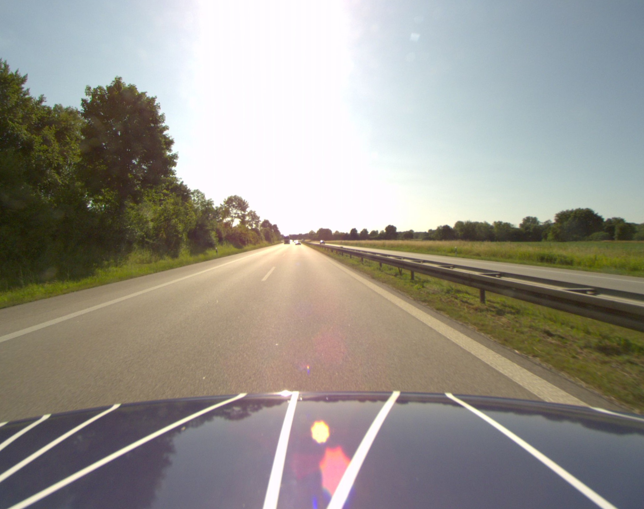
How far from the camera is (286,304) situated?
303 inches

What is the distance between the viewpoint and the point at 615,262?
2139cm

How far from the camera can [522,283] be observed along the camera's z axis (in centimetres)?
1218

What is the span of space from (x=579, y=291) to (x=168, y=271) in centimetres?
1844

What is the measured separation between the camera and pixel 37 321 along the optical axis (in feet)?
20.3

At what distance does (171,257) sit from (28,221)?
1412 centimetres

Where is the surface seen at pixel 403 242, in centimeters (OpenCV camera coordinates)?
(1541, -238, 5988)

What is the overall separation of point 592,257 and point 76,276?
32.4 metres

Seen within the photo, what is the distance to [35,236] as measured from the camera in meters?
12.3

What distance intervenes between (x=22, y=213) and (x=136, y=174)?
8.65 metres

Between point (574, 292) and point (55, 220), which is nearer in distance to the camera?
point (574, 292)

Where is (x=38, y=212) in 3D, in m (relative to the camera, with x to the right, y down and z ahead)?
(-13.10, -1.92, 12.43)

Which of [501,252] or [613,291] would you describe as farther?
[501,252]

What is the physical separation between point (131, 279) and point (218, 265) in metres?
7.41

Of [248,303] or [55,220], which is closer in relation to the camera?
[248,303]

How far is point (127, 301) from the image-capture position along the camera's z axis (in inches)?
328

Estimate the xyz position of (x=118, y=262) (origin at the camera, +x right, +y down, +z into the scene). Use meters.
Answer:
(-13.26, 0.52, 18.09)

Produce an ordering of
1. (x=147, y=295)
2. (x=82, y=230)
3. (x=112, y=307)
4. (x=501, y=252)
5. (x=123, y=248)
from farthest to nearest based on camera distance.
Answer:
(x=501, y=252) → (x=123, y=248) → (x=82, y=230) → (x=147, y=295) → (x=112, y=307)

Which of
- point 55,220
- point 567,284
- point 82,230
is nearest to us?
point 567,284

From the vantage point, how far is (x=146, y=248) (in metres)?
23.3

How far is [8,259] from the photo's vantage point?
1120 cm

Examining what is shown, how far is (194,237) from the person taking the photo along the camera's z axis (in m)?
35.7

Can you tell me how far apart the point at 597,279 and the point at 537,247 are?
65.6 feet
